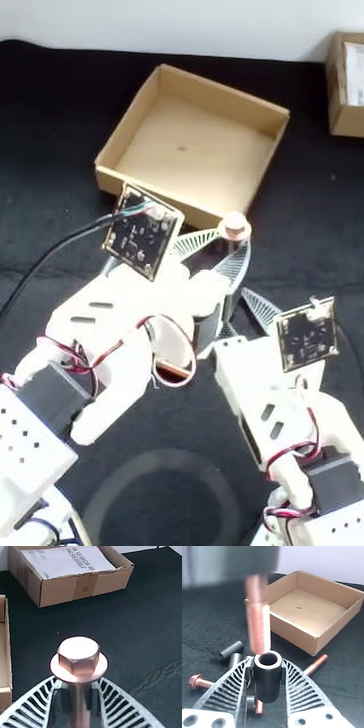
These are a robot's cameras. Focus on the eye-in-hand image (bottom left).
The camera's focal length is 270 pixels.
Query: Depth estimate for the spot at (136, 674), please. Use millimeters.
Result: Approx. 449 mm.
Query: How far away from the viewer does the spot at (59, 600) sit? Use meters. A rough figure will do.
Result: Approx. 0.58 m.
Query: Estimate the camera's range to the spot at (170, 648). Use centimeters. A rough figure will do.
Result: Approx. 53 cm.
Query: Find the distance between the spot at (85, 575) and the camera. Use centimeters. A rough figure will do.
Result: Approx. 59 cm.
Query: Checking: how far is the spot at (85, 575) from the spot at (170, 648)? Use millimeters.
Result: Approx. 232 mm.
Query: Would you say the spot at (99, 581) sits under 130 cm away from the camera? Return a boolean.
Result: True
